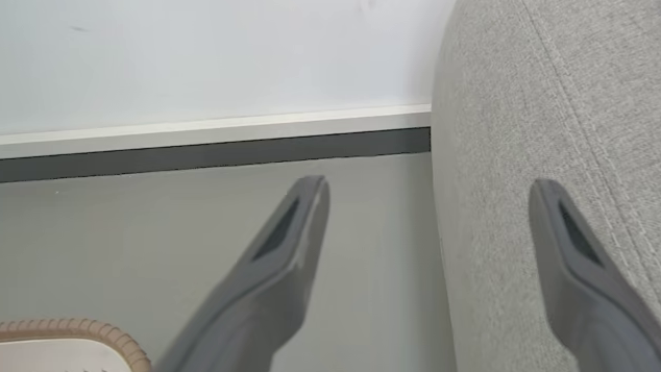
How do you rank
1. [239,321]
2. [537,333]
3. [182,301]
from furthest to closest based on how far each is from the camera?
1. [182,301]
2. [537,333]
3. [239,321]

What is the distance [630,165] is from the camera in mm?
152

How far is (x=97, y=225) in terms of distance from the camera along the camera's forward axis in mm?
619

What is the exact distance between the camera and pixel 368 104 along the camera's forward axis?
580 millimetres

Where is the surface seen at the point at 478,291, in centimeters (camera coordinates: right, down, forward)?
(6.3, 4.6, 21.4)

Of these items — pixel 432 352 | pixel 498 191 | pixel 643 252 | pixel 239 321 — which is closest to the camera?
pixel 239 321

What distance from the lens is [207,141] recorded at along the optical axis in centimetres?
61.6

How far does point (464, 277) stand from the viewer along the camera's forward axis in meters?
0.240

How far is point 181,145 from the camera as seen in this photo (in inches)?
24.92

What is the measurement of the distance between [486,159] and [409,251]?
321 mm

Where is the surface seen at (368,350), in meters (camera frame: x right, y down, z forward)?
(0.034, 0.149, 0.470)

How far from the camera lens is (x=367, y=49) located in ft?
1.726

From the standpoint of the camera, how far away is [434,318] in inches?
18.90

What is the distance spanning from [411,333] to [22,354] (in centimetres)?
29.1

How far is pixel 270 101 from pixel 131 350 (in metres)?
0.312

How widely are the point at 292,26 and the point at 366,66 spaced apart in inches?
3.35

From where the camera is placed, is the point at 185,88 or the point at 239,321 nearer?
the point at 239,321

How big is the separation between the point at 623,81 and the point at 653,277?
8.0cm

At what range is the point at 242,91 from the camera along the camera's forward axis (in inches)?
22.77

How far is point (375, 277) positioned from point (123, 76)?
1.099ft

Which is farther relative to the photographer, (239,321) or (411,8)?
(411,8)

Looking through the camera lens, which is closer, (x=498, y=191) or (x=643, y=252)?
(x=643, y=252)

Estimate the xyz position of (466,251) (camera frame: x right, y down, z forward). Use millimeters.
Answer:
(64, 32, 238)
